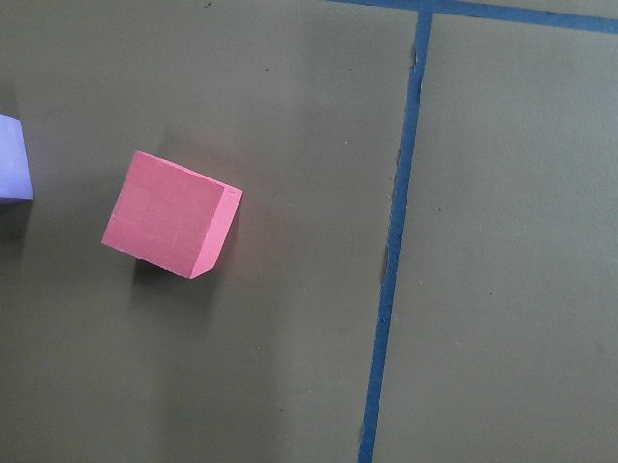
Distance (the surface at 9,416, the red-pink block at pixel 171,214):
22.5 cm
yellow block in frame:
N
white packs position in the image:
Can't see any white packs
